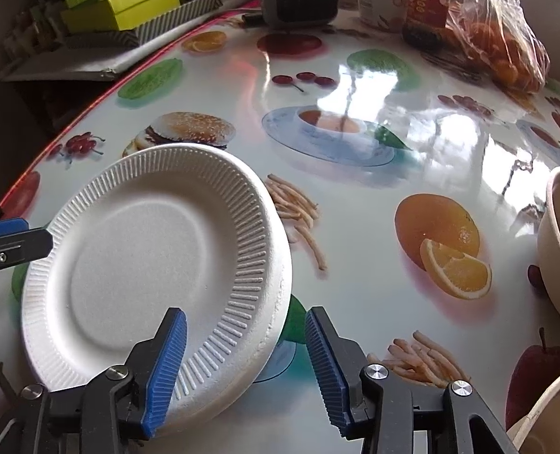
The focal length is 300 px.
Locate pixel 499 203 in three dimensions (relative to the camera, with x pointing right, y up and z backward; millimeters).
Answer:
(173, 20, -187)

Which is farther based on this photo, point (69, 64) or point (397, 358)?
point (69, 64)

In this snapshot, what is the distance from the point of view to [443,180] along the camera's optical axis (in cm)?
19.9

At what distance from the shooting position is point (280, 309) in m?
0.131

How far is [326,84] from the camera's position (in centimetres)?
26.7

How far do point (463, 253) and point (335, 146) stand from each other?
0.393 ft

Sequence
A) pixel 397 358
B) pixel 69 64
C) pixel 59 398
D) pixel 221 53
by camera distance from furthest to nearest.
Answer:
pixel 69 64 → pixel 221 53 → pixel 397 358 → pixel 59 398

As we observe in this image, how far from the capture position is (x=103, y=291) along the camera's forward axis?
149 millimetres

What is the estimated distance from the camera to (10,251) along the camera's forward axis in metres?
0.111

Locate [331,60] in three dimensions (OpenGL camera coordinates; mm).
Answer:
(63, 188, -299)

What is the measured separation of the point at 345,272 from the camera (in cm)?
16.3

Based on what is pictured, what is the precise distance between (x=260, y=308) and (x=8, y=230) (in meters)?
0.182

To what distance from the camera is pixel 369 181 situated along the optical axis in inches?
7.81

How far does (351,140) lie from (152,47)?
1.294 ft

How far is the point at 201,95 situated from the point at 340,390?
0.278m

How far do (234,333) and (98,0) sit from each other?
0.557m

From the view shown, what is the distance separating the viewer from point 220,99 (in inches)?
10.24

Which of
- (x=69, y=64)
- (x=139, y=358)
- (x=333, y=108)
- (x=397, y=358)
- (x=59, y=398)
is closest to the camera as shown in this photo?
(x=59, y=398)

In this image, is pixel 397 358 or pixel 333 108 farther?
pixel 333 108

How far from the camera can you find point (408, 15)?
0.312 meters

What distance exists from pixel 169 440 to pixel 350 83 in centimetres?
32.1

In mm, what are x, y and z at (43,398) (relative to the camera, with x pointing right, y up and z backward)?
(-64, -48, -53)
